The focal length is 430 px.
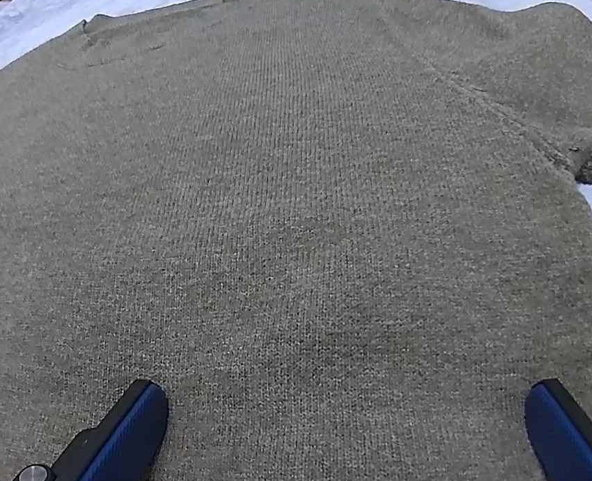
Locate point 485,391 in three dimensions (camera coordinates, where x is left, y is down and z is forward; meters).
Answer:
(-0.043, 0.034, 0.086)

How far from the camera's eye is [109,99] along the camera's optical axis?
20.0 cm

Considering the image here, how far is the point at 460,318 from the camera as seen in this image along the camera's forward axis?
3.89 inches

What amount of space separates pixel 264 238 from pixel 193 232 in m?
0.02

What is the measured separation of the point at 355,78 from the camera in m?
0.18

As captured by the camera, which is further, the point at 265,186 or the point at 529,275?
the point at 265,186

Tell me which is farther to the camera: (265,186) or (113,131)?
(113,131)

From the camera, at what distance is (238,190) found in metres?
0.14

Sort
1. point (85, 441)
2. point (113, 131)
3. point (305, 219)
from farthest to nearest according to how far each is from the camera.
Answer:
point (113, 131), point (305, 219), point (85, 441)

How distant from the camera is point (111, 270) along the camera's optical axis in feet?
0.41

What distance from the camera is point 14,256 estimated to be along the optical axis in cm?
13.5

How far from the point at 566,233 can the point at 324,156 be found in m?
0.09

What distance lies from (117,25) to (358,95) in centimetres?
22.7

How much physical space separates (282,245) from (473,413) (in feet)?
0.22

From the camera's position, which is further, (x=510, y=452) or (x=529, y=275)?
(x=529, y=275)

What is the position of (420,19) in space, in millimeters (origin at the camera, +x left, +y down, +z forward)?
(-70, -134, 223)

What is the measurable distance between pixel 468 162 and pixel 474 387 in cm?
8.2

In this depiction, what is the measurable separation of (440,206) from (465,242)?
0.02m

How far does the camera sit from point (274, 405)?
0.295 feet

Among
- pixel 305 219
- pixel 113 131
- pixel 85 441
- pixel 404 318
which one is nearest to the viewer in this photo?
pixel 85 441

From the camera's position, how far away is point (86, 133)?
0.18m

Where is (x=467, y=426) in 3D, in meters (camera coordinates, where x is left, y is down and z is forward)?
(-0.037, 0.040, 0.081)

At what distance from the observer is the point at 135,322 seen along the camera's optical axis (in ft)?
0.36
